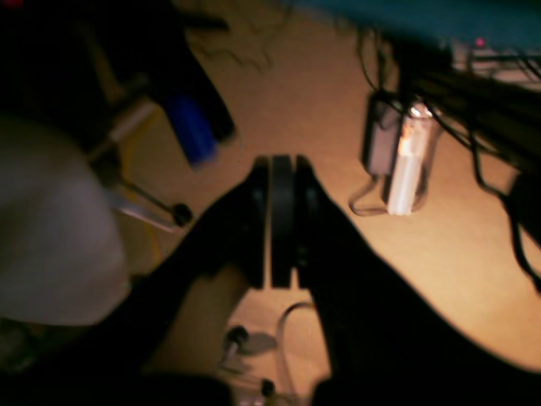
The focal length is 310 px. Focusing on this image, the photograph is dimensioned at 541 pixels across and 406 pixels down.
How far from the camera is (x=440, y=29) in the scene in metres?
0.111

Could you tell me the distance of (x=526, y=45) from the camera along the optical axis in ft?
0.366

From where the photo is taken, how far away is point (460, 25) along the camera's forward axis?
109 millimetres

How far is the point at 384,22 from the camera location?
11.2 cm

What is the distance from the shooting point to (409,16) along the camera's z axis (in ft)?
0.358

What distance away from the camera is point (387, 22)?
11.2 centimetres
